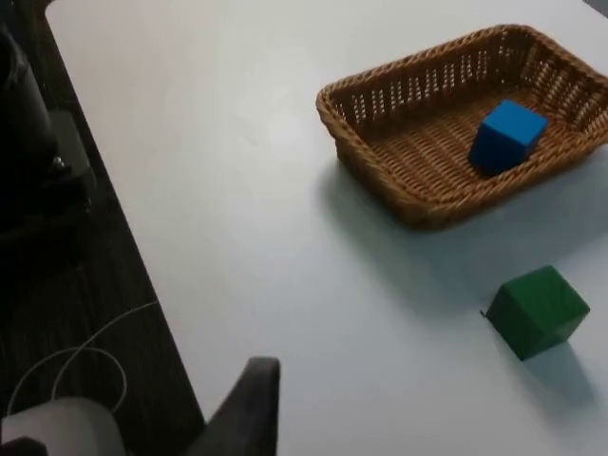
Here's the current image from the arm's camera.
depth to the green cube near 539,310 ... 44.9 cm
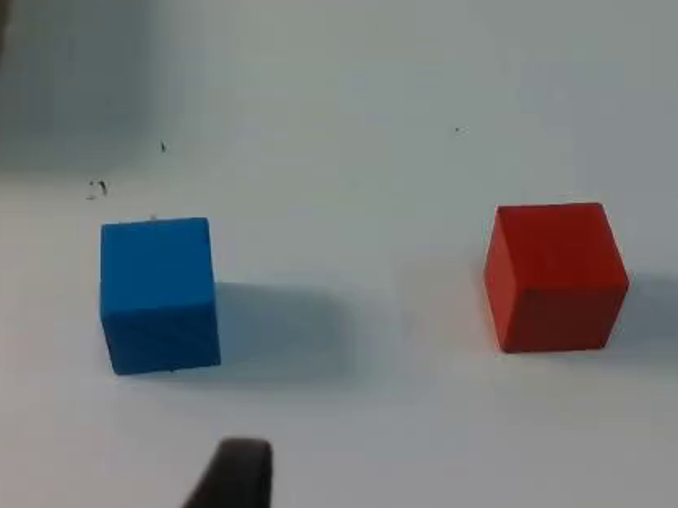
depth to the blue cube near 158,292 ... 42.6 cm
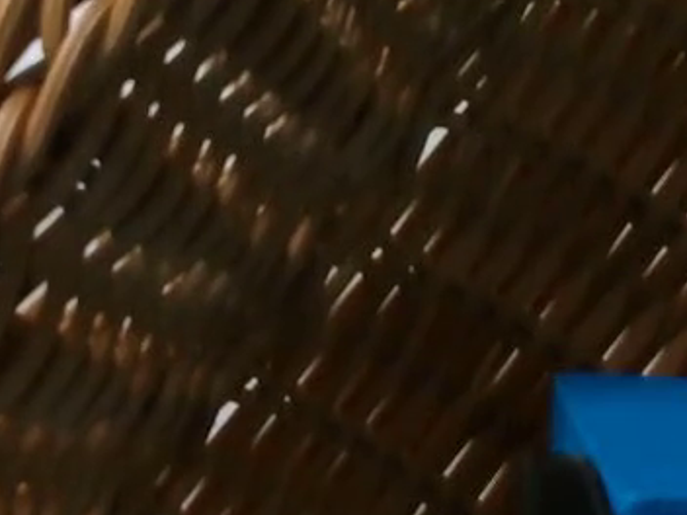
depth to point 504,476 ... 19.2 cm
